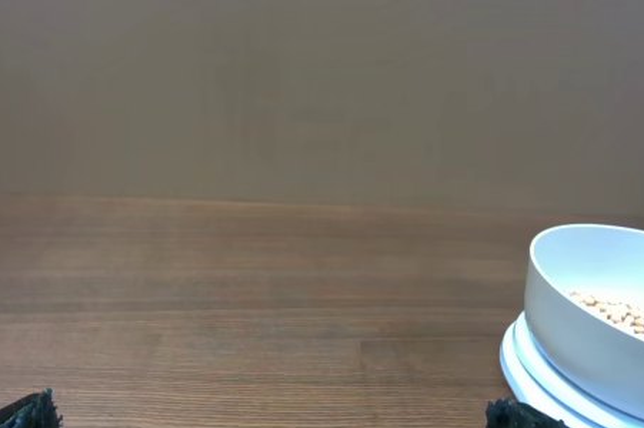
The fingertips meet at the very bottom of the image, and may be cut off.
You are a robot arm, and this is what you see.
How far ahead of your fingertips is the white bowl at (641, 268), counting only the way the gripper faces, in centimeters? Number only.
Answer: 24.2
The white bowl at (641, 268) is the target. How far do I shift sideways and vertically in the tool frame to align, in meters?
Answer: right: 0.273 and down: 0.090
